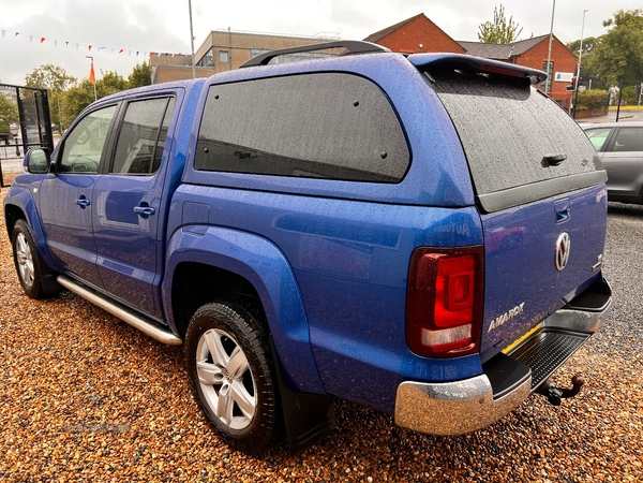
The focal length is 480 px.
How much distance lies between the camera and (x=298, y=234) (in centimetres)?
196

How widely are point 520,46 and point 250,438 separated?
170 ft

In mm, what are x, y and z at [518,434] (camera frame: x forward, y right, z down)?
(2588, 1051, 1028)

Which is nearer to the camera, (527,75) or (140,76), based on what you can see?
(527,75)

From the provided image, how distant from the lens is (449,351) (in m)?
1.73

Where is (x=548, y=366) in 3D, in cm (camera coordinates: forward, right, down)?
(222, 104, 57)

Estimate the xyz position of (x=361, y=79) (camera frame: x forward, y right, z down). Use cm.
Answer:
(196, 16, -65)

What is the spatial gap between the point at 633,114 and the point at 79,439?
2039 inches

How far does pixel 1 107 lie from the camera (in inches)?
2682

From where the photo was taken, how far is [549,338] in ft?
8.07

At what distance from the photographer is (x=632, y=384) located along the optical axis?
121 inches

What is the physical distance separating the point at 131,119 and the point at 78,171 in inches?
30.7

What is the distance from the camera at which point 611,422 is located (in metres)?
2.69

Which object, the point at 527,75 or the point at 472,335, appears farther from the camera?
the point at 527,75

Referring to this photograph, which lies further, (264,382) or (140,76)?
(140,76)

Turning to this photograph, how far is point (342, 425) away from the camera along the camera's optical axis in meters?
2.67

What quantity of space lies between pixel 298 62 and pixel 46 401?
2.48 m

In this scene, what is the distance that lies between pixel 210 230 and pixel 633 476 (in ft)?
7.61

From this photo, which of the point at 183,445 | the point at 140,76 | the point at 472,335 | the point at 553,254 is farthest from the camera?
the point at 140,76

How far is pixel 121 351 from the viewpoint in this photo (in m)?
3.58

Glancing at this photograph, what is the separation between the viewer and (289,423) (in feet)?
7.07

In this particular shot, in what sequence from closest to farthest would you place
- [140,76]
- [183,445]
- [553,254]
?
[553,254]
[183,445]
[140,76]

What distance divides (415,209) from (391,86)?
0.52 metres
